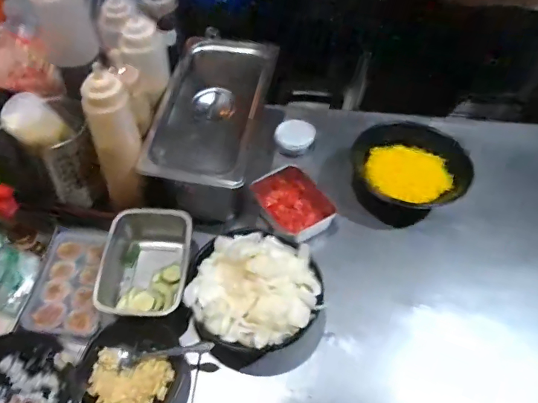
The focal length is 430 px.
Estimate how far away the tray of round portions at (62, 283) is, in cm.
69.5
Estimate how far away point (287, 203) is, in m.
0.739
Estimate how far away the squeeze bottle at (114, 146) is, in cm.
65.7
